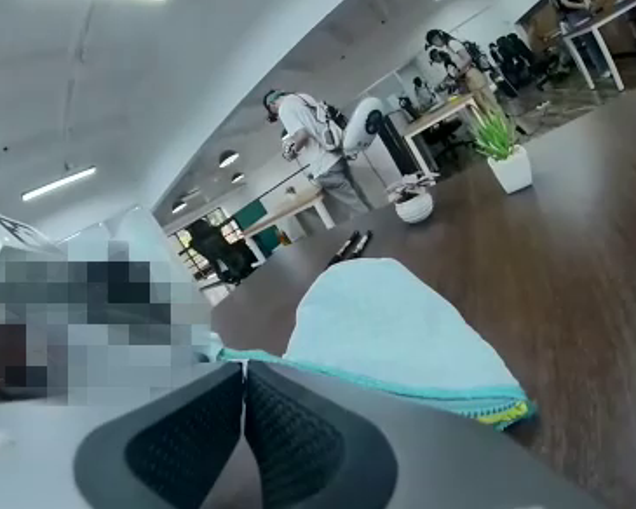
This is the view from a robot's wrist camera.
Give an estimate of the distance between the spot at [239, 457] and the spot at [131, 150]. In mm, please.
around 5540 mm
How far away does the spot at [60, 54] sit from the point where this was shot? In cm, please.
around 148.1 cm
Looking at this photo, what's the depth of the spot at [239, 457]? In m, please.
around 0.191 m
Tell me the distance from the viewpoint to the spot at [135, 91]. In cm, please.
around 291.7 cm
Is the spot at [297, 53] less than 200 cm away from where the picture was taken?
no
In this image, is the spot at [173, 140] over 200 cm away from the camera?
yes
